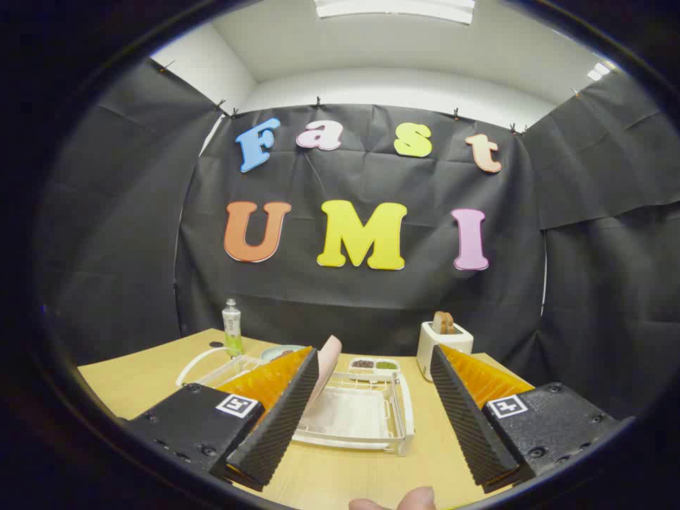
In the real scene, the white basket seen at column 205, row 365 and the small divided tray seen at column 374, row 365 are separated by 53.4cm, point to point.
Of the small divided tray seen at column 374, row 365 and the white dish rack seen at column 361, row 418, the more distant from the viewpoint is the small divided tray.
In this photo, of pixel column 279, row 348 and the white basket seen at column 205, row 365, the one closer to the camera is the white basket seen at column 205, row 365.
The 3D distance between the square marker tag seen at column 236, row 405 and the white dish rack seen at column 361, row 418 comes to 40.9cm.
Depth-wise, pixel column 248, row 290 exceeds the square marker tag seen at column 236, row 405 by 84.5cm.
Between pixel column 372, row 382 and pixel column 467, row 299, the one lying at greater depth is pixel column 467, row 299.
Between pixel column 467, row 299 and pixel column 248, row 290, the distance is 91.2cm.
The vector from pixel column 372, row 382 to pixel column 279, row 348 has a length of 37.4cm.
